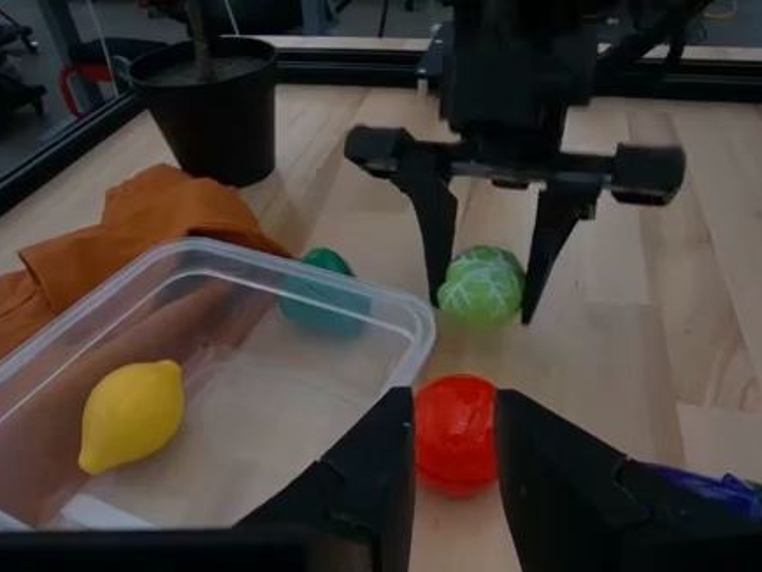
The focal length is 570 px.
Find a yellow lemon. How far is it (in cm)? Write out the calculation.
Location: (130, 416)
Opposite edges: (130, 364), (130, 462)
Size in the image = 462 - 364 = 98 px
Physical size: about 4.8 cm
Distance from the camera = focal length * physical size / size in the image = 570 * 4.8 / 98 = 27.9 cm
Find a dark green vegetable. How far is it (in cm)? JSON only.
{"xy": [320, 292], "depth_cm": 28.7}
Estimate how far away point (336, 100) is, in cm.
64.0
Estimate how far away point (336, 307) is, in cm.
28.6
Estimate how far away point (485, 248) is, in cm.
32.4
